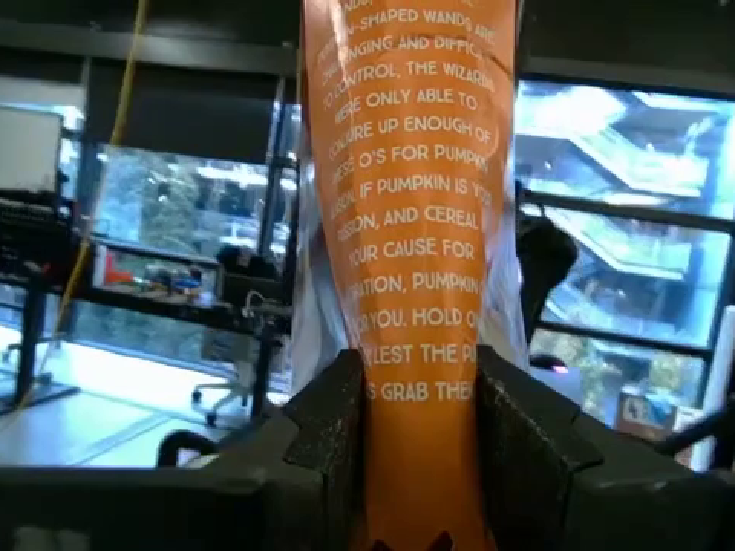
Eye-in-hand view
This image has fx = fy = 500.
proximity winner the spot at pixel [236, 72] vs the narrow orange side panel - The narrow orange side panel
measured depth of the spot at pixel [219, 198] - 11ft
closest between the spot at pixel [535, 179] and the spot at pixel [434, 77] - The spot at pixel [434, 77]
